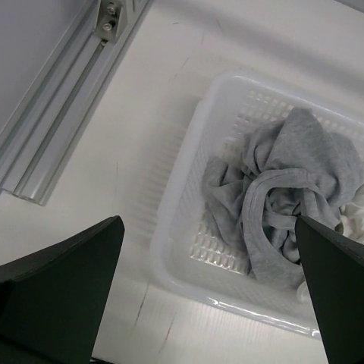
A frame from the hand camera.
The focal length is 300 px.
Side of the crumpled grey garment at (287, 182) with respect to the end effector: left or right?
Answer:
right
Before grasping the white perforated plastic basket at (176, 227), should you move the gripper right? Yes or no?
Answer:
no
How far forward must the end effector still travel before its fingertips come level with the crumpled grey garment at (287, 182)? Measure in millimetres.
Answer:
117 millimetres
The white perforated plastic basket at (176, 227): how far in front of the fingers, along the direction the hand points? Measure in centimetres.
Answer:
8.6 centimetres
